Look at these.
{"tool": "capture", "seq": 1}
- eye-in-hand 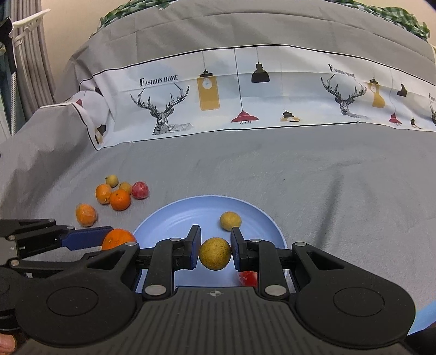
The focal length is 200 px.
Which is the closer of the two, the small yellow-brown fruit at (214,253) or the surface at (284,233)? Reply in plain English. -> Depth-wise, of the small yellow-brown fruit at (214,253) and the surface at (284,233), the nearer is the small yellow-brown fruit at (214,253).
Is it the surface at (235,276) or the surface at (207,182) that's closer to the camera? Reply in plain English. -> Weighing the surface at (235,276) against the surface at (207,182) for camera distance, the nearer is the surface at (235,276).
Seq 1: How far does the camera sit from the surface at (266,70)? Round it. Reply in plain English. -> The depth at the surface at (266,70) is 55 cm.
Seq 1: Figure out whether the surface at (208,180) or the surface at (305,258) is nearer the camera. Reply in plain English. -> Of the surface at (305,258) and the surface at (208,180), the lower depth value goes to the surface at (305,258).
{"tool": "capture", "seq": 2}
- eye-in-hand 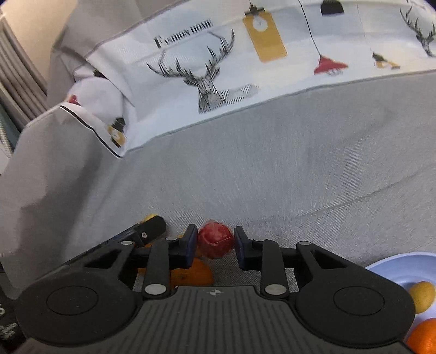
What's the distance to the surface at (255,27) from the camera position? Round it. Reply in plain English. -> In this image, the depth of the surface at (255,27) is roughly 32 cm.
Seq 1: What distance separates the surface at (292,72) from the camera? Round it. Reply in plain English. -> The surface at (292,72) lies at roughly 54 cm from the camera.
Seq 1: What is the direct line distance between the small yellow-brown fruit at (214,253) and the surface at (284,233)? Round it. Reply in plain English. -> The 3D distance between the small yellow-brown fruit at (214,253) and the surface at (284,233) comes to 18 cm.
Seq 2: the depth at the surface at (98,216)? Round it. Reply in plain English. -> The surface at (98,216) has a depth from the camera of 29 cm.
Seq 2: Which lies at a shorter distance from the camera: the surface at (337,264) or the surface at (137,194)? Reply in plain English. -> Between the surface at (337,264) and the surface at (137,194), the one closer to the camera is the surface at (337,264).
